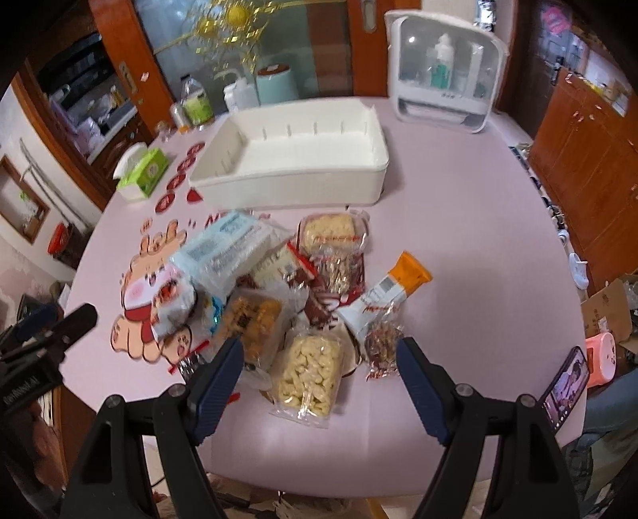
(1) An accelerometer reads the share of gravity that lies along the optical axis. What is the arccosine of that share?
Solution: Around 30°.
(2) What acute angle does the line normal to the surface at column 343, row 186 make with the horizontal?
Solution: Around 6°.
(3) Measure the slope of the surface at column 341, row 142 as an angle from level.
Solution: Around 3°.
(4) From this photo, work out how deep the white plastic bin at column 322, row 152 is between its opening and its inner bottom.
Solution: Around 9 centimeters.
